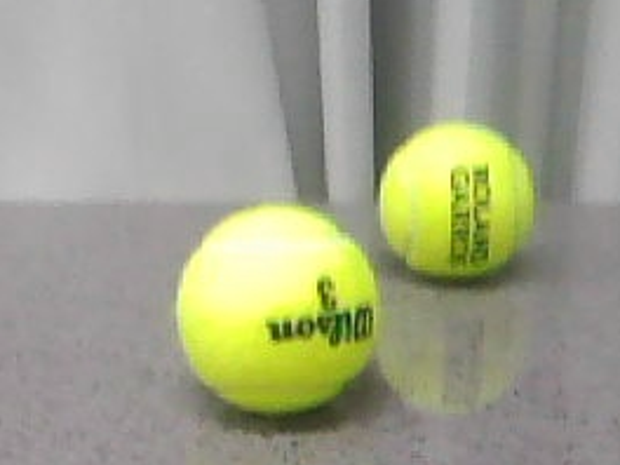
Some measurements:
**Distance of the Wilson ball at [280, 308] from the lens? Tell me briefly.**
Maybe 35.2 cm.

**How far is the surface at [339, 15] from me, looking through this camera? Tell me briefly.**
Approximately 61.5 cm.

**From this vantage point, how far off is the surface at [374, 73]? Tell me briefly.**
Around 64.6 cm.

**Which is the far one, the surface at [50, 182] or the surface at [250, 268]? Tell me briefly.**
The surface at [50, 182].

**How far is the surface at [339, 15] located from the surface at [50, 182]? Tell me briefly.**
Just about 18.7 cm.

**The surface at [250, 268] and the Wilson ball at [280, 308]: distance? Answer in a sentence.**
I'd say 1.6 cm.

**Are the camera and the surface at [5, 5] more than 150 cm apart? (Y/N)**
N.

